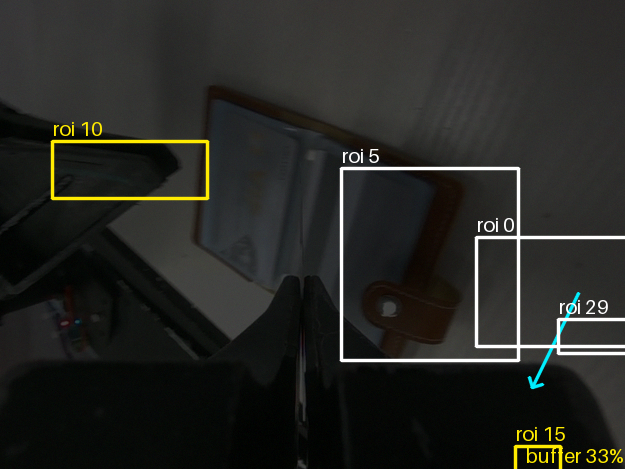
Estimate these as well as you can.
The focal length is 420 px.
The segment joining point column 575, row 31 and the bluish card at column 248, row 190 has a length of 15.9 cm.
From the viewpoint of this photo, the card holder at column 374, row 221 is 18.4 cm away.
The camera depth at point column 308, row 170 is 20.2 cm.
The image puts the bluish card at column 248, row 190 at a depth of 23.3 cm.
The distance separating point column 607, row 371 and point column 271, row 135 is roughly 17.4 cm.
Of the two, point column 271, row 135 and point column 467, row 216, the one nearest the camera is point column 467, row 216.
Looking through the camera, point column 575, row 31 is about 13.9 cm away.
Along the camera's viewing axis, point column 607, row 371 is 15.7 cm out.
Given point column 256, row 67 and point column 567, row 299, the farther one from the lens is point column 256, row 67.
